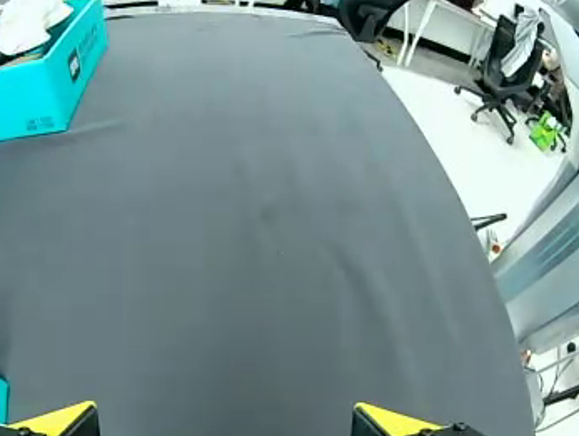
### What's the range from the camera to pixel (463, 254)? Answer in a sentence.
Its depth is about 49.6 cm.

### Who's farther from the camera here, pixel (491, 321) or pixel (314, 137)? Answer in a sentence.
Pixel (314, 137) is the farther one.

### Which one is closer to the lens, pixel (432, 431) or pixel (444, 395), in this image? Tell me briefly.
Going with pixel (432, 431).

### From where this photo was taken, how far away is pixel (441, 111)? Tell me briefly.
248.7 cm from the camera.

### please estimate depth for pixel (471, 84)
Answer in a sentence.
Pixel (471, 84) sits about 322.4 cm away.

### Estimate the true distance between pixel (463, 254) and pixel (314, 137). Answer in a sentence.
It comes to 29.9 cm.

